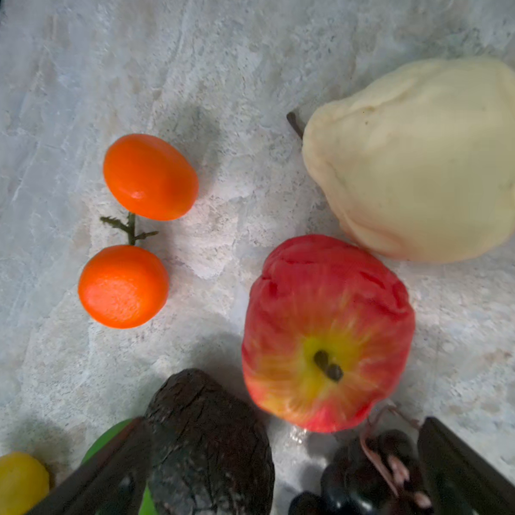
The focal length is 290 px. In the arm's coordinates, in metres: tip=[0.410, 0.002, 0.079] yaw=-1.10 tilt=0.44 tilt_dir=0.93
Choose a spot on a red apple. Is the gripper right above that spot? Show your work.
Red apple: at (331, 317)
Going straight down, the gripper lands at: (287, 419)
Offset right in the picture ≈ 0.015 m
Offset up in the picture ≈ 0.034 m
Picture right, in the arm's axes = (cos(yaw), sin(yaw)) = (cos(-1.10), sin(-1.10)) = (0.454, -0.891)
Picture up, in the arm's axes = (-sin(yaw), cos(yaw)) = (0.891, 0.454)
Move = offset right · picture right + offset up · picture up = 0.015 · (0.454, -0.891) + 0.034 · (0.891, 0.454) = (0.037, 0.002) m
Target = tip + move = (0.410, 0.002) + (0.037, 0.002) = (0.447, 0.004) m
Length of the move = √(0.037² + 0.002²) = 0.037 m
Lined up (within 0.02 m)? 0.037 ≥ 0.02, so no
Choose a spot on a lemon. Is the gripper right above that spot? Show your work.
Lemon: at (7, 485)
Going straight down, the gripper lands at: (287, 419)
Offset right in the picture ≈ -0.188 m
Offset up in the picture ≈ -0.086 m
Picture right, in the arm's axes = (cos(yaw), sin(yaw)) = (cos(-1.10), sin(-1.10)) = (0.454, -0.891)
Picture up, in the arm's axes = (-sin(yaw), cos(yaw)) = (0.891, 0.454)
Move = offset right · picture right + offset up · picture up = -0.188 · (0.454, -0.891) + (-0.086) · (0.891, 0.454) = (-0.162, 0.128) m
Target = tip + move = (0.410, 0.002) + (-0.162, 0.128) = (0.248, 0.130) m
Length of the move = √((-0.162)² + 0.128²) = 0.206 m
Lined up (within 0.02 m)? 0.206 ≥ 0.02, so no
